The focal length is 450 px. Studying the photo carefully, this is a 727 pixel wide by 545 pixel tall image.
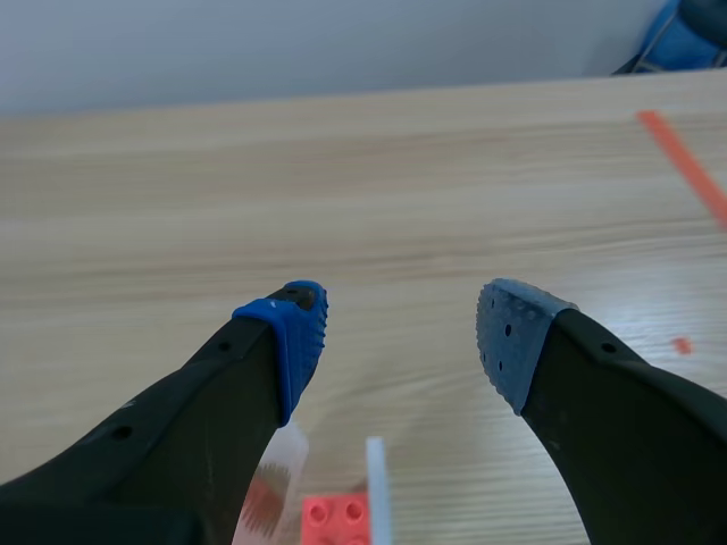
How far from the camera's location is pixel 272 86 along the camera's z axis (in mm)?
802

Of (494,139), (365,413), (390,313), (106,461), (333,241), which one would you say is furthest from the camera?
(494,139)

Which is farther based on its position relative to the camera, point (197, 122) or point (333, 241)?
point (197, 122)

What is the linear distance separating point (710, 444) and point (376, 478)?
179 millimetres

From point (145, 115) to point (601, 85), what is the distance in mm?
437

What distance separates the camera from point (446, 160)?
14.45 inches

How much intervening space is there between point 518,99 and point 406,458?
346 mm

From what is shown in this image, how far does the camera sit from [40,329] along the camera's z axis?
0.280 meters

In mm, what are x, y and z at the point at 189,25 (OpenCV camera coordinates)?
(-268, -385, 666)

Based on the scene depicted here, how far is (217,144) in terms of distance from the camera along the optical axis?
1.267 ft

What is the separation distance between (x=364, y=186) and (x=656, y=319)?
0.720 ft

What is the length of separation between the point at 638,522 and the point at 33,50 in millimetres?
783

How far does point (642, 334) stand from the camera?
0.876ft

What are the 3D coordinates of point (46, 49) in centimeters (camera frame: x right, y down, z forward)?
(-42.9, -31.0, 59.0)

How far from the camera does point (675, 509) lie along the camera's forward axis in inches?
2.92

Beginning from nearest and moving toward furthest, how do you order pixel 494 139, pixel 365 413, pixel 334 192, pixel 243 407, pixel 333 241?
pixel 243 407 < pixel 365 413 < pixel 333 241 < pixel 334 192 < pixel 494 139

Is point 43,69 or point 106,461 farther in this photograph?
point 43,69

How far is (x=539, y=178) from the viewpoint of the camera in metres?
0.351

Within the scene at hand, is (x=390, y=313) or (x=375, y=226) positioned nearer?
(x=390, y=313)

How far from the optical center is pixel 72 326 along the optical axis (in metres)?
0.281

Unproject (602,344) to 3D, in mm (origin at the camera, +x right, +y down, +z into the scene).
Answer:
(52, 14, 97)

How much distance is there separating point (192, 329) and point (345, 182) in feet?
0.530

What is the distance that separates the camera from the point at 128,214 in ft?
1.112
